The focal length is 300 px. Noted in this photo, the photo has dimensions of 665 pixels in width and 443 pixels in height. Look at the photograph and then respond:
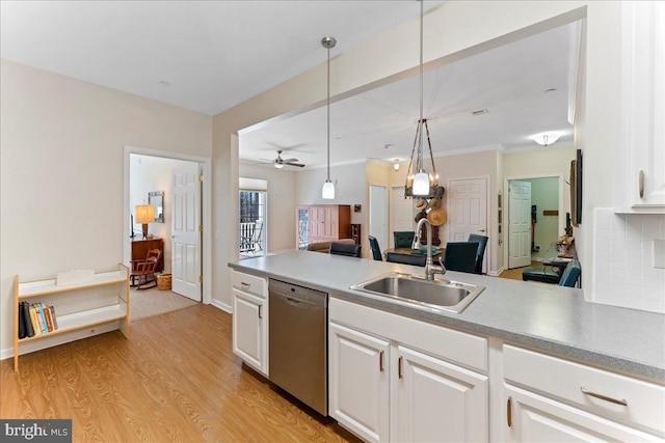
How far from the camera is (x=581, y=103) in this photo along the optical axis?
7.10 ft

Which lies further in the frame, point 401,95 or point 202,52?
point 401,95

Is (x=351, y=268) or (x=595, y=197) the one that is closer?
(x=595, y=197)

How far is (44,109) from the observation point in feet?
9.17

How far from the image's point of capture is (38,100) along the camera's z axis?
9.07 ft

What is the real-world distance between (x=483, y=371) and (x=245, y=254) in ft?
23.6

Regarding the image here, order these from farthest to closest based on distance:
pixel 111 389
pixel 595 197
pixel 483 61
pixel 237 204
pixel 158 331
pixel 237 204, pixel 158 331, pixel 483 61, pixel 111 389, pixel 595 197

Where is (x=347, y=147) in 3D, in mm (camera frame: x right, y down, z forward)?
(306, -1500, 6020)

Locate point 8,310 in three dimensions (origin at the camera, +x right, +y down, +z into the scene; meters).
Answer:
(-2.90, 0.80, 2.65)

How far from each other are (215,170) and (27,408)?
2.84m

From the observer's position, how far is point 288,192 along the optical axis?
865 cm

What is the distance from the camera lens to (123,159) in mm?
3283

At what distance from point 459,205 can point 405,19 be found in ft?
16.3

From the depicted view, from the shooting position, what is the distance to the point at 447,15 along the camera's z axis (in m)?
1.90

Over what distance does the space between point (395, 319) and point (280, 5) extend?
6.76ft

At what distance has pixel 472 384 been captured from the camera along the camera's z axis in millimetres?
1230

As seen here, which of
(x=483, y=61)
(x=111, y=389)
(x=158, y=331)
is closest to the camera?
(x=111, y=389)

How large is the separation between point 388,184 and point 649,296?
21.7 feet

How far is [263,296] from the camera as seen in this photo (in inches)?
84.9

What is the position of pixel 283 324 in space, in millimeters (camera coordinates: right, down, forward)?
(-335, 697, 2008)

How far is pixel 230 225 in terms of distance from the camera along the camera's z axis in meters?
3.76

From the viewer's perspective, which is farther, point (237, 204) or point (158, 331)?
point (237, 204)

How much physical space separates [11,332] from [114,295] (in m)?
0.80
